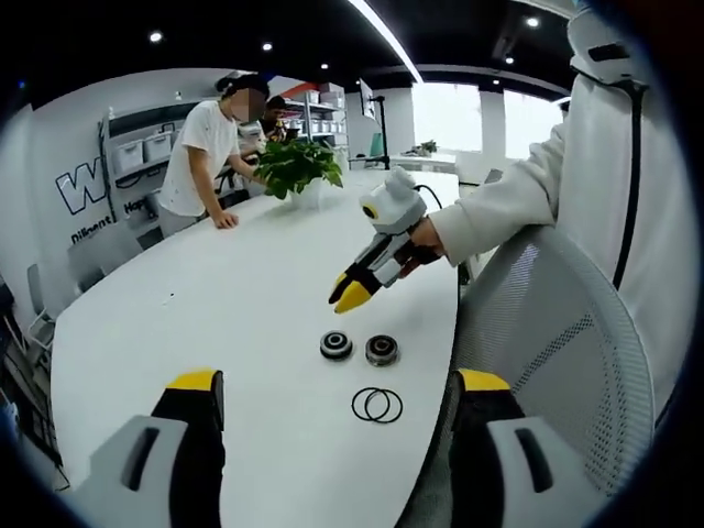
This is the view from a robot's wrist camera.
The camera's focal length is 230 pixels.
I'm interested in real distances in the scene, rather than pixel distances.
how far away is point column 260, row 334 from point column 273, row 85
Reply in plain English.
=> About 4.204 meters.
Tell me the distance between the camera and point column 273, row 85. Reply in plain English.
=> 2.877 meters, roughly.
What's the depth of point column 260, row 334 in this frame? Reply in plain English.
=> 0.345 meters from the camera.
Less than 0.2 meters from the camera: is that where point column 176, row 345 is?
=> No
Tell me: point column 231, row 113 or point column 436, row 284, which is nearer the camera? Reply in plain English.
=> I'd say point column 436, row 284.
